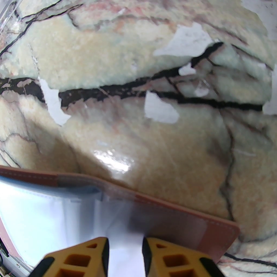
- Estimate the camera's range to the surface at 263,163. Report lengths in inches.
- Maybe 2.5 in.
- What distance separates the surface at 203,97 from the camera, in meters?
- Maybe 0.066 m.
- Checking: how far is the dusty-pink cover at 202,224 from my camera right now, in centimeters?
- Depth: 7.7 cm.
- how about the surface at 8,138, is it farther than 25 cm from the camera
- No
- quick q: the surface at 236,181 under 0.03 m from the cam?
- No
